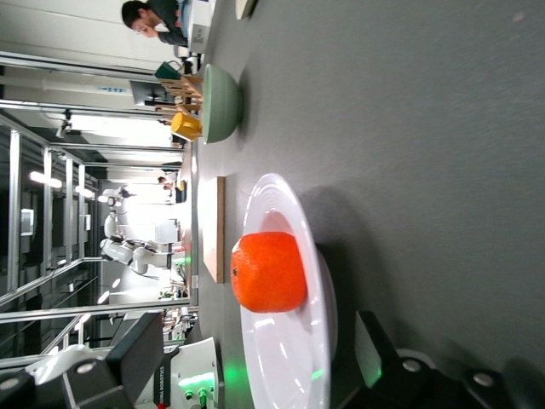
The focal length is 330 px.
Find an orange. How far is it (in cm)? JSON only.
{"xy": [267, 273], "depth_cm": 24.3}
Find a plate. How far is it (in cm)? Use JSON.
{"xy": [290, 345], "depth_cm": 28.5}
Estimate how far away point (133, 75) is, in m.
1.403
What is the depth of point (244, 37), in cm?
54.1
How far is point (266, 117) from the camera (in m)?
0.405
